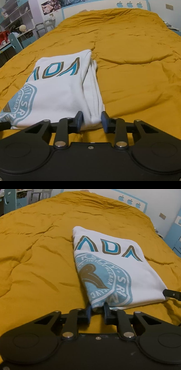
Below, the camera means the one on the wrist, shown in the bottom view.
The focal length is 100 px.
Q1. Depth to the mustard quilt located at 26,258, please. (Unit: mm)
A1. 208

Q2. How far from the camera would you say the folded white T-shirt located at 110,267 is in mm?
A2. 214

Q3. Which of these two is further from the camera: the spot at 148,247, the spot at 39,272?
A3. spot at 148,247

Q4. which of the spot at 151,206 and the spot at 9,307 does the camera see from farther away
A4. spot at 151,206

